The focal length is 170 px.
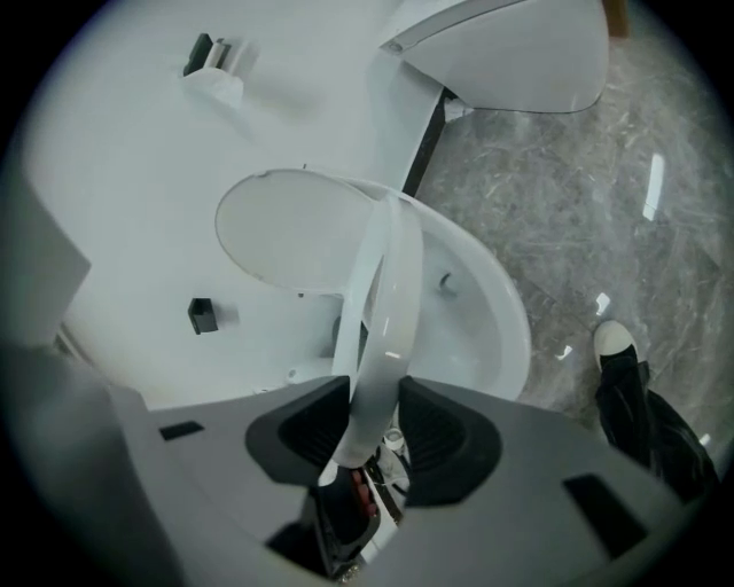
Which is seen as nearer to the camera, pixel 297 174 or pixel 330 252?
pixel 297 174

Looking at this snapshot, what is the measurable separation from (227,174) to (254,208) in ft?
1.217

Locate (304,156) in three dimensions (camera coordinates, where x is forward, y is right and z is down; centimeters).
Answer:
(57.2, -27.1, -54.7)

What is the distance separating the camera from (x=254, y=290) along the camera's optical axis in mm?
821

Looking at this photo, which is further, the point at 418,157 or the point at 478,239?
the point at 418,157

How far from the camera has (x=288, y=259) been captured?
471 millimetres

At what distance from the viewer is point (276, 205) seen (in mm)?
380

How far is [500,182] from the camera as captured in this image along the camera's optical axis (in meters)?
0.496

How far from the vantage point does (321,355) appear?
141.1 centimetres

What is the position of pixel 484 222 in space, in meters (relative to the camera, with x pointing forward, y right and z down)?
(0.573, 0.435, -0.264)

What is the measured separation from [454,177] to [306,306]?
1066 millimetres

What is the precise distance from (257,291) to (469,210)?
3.592ft

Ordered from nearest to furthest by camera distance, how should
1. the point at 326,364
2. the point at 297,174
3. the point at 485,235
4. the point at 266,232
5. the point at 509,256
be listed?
the point at 297,174, the point at 266,232, the point at 509,256, the point at 485,235, the point at 326,364

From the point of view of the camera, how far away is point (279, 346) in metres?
1.144

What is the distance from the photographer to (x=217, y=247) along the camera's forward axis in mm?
615

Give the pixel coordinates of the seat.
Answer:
[388,310]

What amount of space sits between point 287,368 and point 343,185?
1478 mm

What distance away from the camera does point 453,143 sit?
0.641 metres
